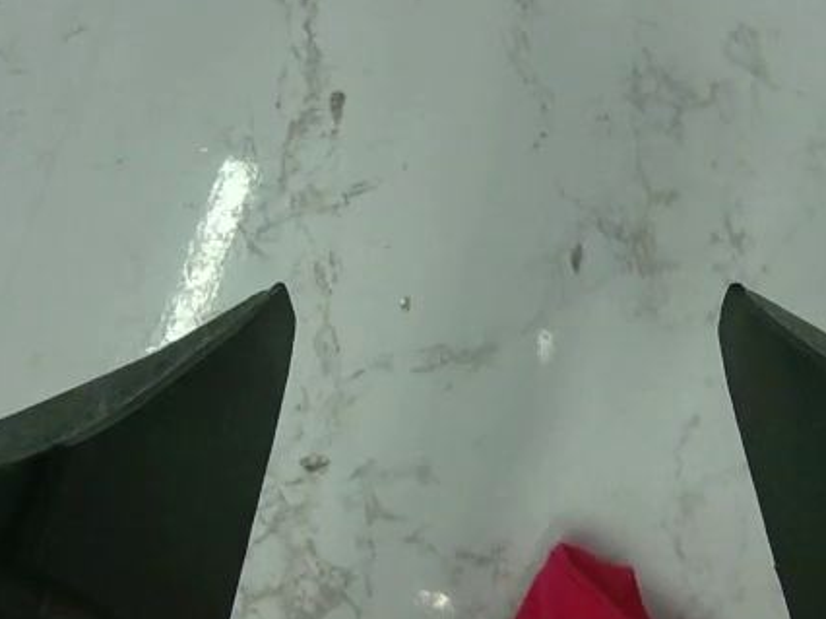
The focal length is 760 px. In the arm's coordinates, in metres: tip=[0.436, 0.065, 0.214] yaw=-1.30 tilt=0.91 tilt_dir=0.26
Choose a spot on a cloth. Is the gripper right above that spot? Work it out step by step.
Cloth: at (580, 618)
Spot straight below the gripper: (502, 271)
Gap right in the image ≈ 0.032 m
Gap up in the image ≈ -0.145 m
Image right, in the arm's axes = (cos(yaw), sin(yaw)) = (cos(-1.30), sin(-1.30)) = (0.267, -0.964)
Image up, in the arm's axes = (-sin(yaw), cos(yaw)) = (0.964, 0.267)
Move = gap right · image right + gap up · image up = 0.032 · (0.267, -0.964) + (-0.145) · (0.964, 0.267) = (-0.131, -0.070) m
New position = tip + move = (0.436, 0.065) + (-0.131, -0.070) = (0.305, -0.005) m
Distance to move = √((-0.131)² + (-0.070)²) = 0.149 m
Lined up (within 0.02 m)? 0.149 ≥ 0.02, so no
